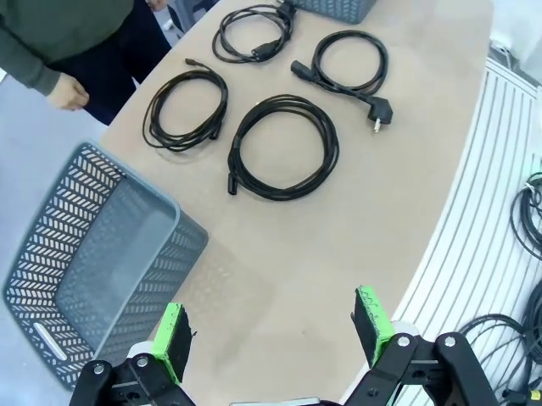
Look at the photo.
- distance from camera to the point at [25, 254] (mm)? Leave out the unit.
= 360
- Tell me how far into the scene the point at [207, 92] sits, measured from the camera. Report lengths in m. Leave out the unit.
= 0.518
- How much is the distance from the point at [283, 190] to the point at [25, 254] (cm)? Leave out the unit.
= 41.3
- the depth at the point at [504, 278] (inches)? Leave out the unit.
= 19.5
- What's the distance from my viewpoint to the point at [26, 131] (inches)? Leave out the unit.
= 67.1
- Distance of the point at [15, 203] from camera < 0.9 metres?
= no
